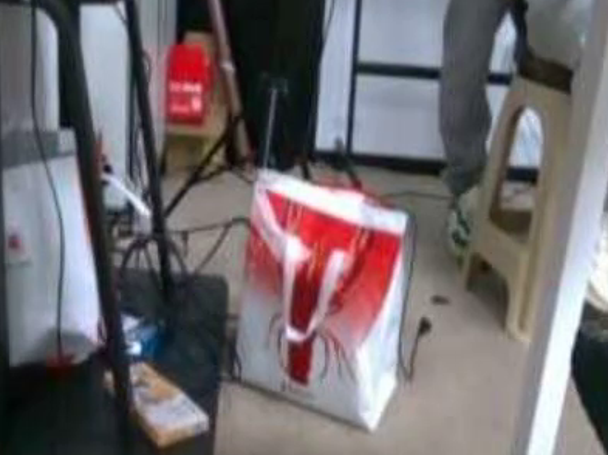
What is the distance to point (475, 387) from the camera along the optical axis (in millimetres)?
1593

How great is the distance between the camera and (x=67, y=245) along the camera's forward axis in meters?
1.153

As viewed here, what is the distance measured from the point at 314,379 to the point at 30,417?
52.6 cm

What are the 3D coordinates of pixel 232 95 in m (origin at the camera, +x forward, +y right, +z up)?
(2.742, -0.265, 0.350)

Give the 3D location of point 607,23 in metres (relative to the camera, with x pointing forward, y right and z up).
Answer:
(0.766, 0.281, 0.141)

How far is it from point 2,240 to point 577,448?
1.038 m

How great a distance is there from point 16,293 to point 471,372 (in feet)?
3.170

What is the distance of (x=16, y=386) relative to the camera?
1177 mm

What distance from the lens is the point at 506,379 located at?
5.365ft

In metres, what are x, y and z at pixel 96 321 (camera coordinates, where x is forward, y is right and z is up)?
(1.191, -0.339, -0.116)

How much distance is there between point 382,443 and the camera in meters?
1.372

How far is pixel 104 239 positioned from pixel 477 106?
1.438 meters

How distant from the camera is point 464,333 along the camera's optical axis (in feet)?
5.928

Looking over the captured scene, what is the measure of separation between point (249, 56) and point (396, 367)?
4.764 ft

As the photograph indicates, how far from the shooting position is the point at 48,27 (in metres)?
1.286

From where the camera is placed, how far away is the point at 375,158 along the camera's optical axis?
2.967 m

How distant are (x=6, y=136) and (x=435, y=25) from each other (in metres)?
1.909

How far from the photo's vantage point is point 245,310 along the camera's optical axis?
1446mm
